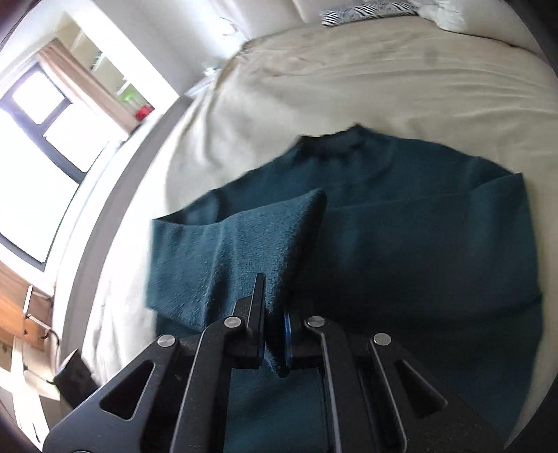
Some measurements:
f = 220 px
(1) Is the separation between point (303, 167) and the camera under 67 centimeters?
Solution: Yes.
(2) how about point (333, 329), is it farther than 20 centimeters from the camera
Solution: No.
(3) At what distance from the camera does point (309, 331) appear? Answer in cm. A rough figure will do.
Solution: 8
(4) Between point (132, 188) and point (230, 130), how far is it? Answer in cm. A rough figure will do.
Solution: 114
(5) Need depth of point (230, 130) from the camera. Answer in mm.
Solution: 460
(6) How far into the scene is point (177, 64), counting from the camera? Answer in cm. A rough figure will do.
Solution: 152
